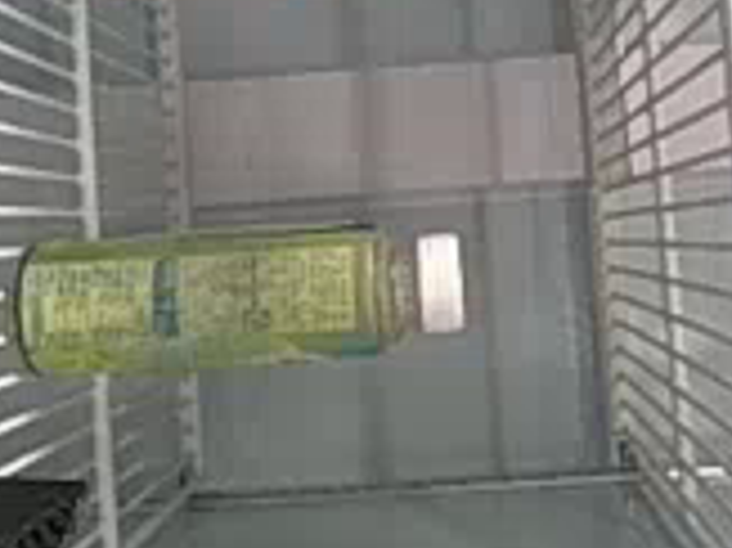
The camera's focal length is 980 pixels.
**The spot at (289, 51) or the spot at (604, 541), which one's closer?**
The spot at (604, 541)

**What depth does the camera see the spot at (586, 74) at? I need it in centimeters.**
62.3 centimetres

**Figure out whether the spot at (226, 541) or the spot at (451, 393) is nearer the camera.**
The spot at (226, 541)

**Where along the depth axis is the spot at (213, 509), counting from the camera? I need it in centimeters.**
63.2 centimetres

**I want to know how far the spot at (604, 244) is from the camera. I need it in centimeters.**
62.6 centimetres

